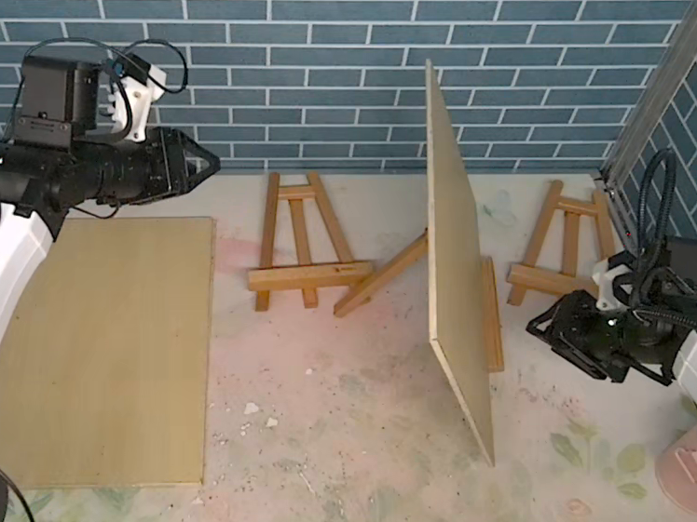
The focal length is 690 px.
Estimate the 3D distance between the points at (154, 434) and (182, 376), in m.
0.096
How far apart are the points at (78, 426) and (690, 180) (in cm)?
98.5
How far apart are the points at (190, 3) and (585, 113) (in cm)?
69.5
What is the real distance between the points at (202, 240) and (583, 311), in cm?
58.4
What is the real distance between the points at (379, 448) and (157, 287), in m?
0.406
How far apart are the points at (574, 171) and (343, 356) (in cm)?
60.5
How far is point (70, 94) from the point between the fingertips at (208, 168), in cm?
20.5
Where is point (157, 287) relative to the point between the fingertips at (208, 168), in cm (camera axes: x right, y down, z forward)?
-10.4, 15.3, 30.5
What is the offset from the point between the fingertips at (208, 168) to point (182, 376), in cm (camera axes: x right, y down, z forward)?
-5.5, 27.4, 22.2
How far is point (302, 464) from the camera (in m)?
0.895
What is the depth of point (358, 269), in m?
1.050
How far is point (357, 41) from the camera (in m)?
1.057
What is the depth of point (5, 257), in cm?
49.6
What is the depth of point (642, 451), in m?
0.910
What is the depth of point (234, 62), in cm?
109.0
